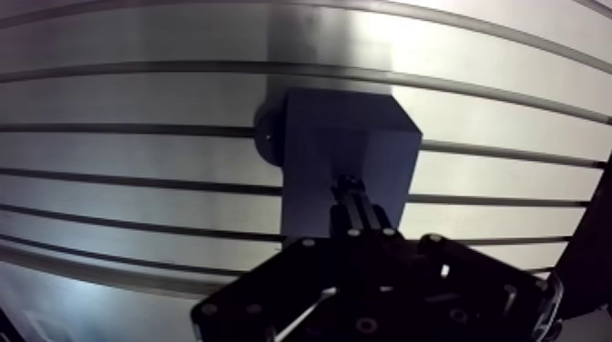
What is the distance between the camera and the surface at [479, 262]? 4.4 inches.
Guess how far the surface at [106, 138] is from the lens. 10.2 inches.
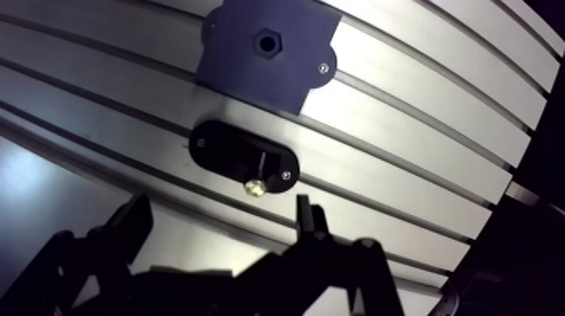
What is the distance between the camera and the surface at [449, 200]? 12.3 inches.
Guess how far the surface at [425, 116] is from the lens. 11.3 inches.
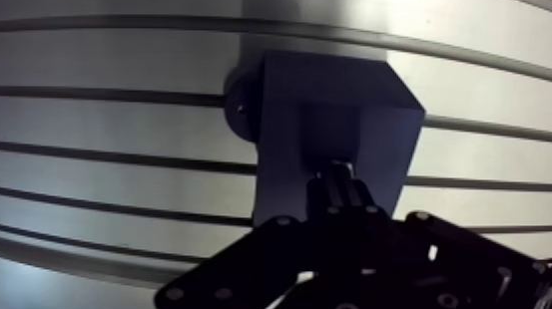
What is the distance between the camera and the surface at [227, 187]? 10.8 inches.
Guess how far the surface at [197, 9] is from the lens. 8.1 inches.
